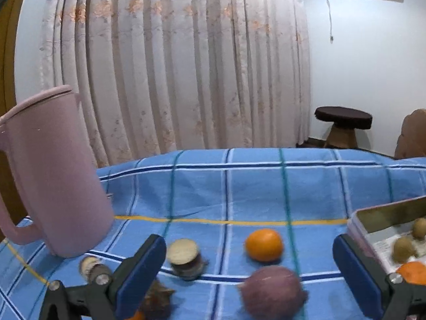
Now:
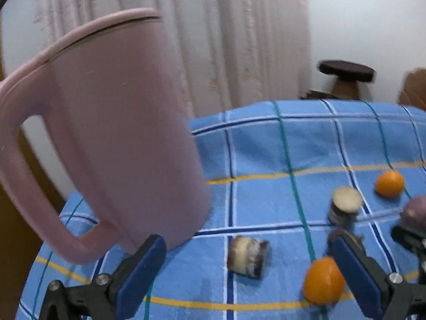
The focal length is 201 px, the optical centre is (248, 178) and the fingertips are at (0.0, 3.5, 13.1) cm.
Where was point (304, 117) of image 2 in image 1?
[195, 167]
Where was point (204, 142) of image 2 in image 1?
[121, 183]
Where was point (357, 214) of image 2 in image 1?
[189, 269]
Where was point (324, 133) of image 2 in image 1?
[211, 183]
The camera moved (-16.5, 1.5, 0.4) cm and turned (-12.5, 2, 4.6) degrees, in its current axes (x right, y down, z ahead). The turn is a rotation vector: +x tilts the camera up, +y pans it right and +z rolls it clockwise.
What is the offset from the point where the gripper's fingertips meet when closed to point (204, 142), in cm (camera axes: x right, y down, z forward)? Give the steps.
Match in image 1: (121, 183)
Lens distortion: too large to triangulate
Depth ≈ 27.9 cm
Right of the camera ≈ -6.2 cm
Down from the camera ≈ -5.2 cm
Offset = (right, down, depth) - fingertips = (-6.2, -5.2, 27.9) - (0.0, 3.5, 13.1) = (-6.2, -8.7, 14.8) cm
Would the fingertips close on that exact spot? no
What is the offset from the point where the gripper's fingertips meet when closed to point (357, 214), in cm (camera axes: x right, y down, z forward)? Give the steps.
Match in image 1: (189, 269)
Lens distortion: too large to triangulate
Depth ≈ 17.8 cm
Right of the camera ≈ 11.0 cm
Down from the camera ≈ 3.5 cm
Offset = (right, down, depth) - fingertips = (11.0, 3.5, 17.8) - (0.0, 3.5, 13.1) = (11.0, 0.0, 4.7) cm
Would the fingertips close on that exact spot? no
